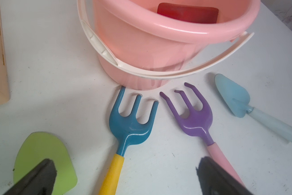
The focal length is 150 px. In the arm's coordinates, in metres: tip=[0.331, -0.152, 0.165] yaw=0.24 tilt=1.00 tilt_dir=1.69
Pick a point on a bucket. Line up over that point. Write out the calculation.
Bucket: pixel (136, 46)
Where the gripper would land: (110, 168)
Gap right in the image ≈ 0.015 m
Gap up in the image ≈ 0.111 m
Image right, in the arm's axes = (cos(yaw), sin(yaw)) = (cos(0.24), sin(0.24)) = (0.971, 0.238)
Image up, in the arm's axes = (-sin(yaw), cos(yaw)) = (-0.238, 0.971)
Move = gap right * image right + gap up * image up = 0.015 * (0.971, 0.238) + 0.111 * (-0.238, 0.971) = (-0.012, 0.111) m
New position = tip + move = (0.331, -0.152) + (-0.012, 0.111) = (0.319, -0.041) m
Distance to move = sqrt((-0.012)^2 + 0.111^2) = 0.112 m
Lined up to begin with (within 0.02 m)? 0.112 >= 0.02, so no
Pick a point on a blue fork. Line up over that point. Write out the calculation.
Blue fork: pixel (131, 126)
Where the gripper would land: (110, 168)
Gap right in the image ≈ 0.030 m
Gap up in the image ≈ 0.055 m
Image right, in the arm's axes = (cos(yaw), sin(yaw)) = (cos(0.24), sin(0.24)) = (0.971, 0.238)
Image up, in the arm's axes = (-sin(yaw), cos(yaw)) = (-0.238, 0.971)
Move = gap right * image right + gap up * image up = 0.030 * (0.971, 0.238) + 0.055 * (-0.238, 0.971) = (0.016, 0.061) m
New position = tip + move = (0.331, -0.152) + (0.016, 0.061) = (0.347, -0.091) m
Distance to move = sqrt(0.016^2 + 0.061^2) = 0.063 m
Lined up to begin with (within 0.02 m)? 0.063 >= 0.02, so no
